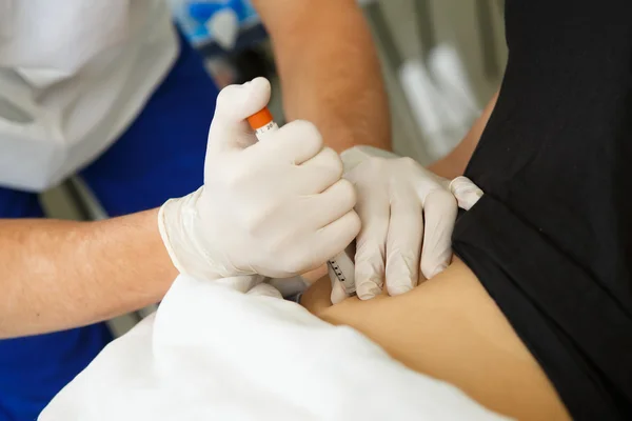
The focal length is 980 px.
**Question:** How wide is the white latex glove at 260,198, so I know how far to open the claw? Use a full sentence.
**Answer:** The white latex glove at 260,198 is roughly 9.6 cm across.

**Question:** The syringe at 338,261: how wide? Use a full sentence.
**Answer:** The estimated width of the syringe at 338,261 is 1.8 cm.

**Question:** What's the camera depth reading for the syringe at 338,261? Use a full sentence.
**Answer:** Relative to the camera, the syringe at 338,261 sits at a depth of 59.8 cm.

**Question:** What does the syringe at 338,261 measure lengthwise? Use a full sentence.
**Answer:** The real-world length of the syringe at 338,261 comes to approximately 12.4 cm.

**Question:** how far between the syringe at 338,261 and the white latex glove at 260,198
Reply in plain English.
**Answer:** Straight-line distance, the syringe at 338,261 to the white latex glove at 260,198: 6.6 cm.

